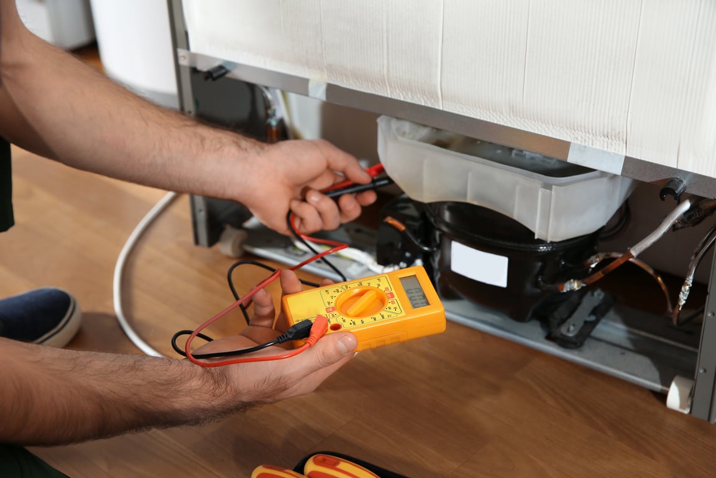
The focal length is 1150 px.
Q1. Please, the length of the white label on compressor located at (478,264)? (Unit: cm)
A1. Around 5.4 cm, longest side.

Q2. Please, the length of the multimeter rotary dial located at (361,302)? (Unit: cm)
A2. Around 4.1 cm, longest side.

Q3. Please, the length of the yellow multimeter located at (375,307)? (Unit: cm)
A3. Around 12.4 cm, longest side.

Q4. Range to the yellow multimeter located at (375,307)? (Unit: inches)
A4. About 35.4 in from the camera.

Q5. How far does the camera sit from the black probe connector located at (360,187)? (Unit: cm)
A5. I'd estimate 107.1 cm.

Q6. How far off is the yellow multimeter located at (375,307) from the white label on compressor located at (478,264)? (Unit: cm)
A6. Just about 16.4 cm.

